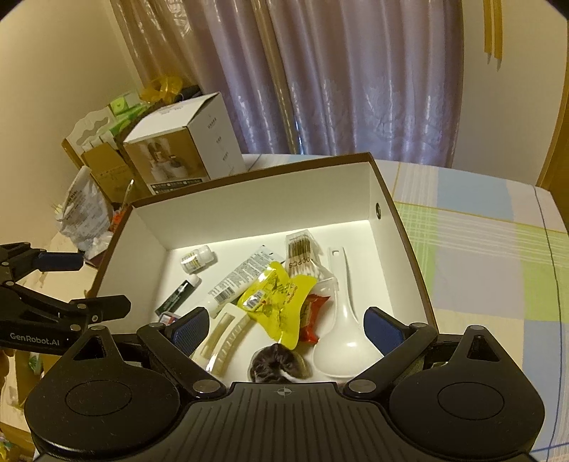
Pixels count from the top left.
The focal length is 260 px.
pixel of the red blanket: no red blanket in view
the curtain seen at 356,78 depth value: 1074 mm
